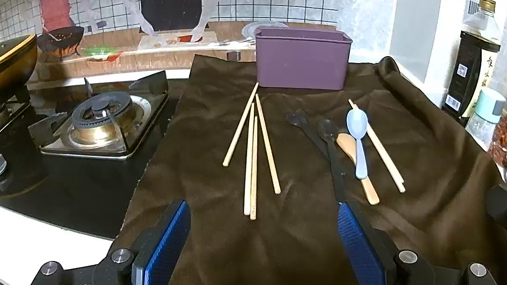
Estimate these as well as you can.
- Would you say the purple box at x=299, y=58 is wider than 7.3 cm?
Options: Yes | No
- Yes
- Judging by the image, which way, down or up, should the wooden spoon at x=346, y=143 go to reach the purple box at x=299, y=58?
Options: down | up
- up
- In the photo, compared with the blue spoon at x=356, y=120, is the purple box at x=299, y=58 down or up?
Options: down | up
- up
